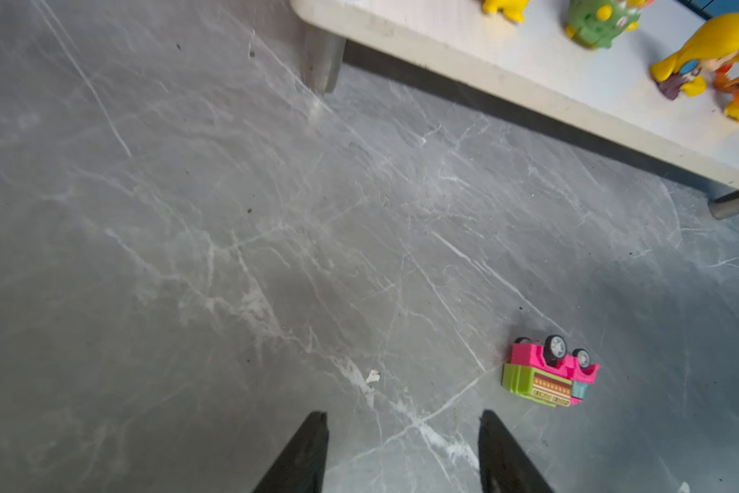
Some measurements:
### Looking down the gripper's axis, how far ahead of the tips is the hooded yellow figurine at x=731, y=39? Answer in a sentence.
In the pointing direction, the distance still to close between the jaws and the hooded yellow figurine at x=731, y=39 is 7.2 in.

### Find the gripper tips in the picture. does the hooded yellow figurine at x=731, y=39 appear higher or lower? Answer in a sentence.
The hooded yellow figurine at x=731, y=39 is higher in the picture.

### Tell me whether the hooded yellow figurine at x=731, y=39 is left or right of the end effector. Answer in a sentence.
The hooded yellow figurine at x=731, y=39 lies to the gripper's right.

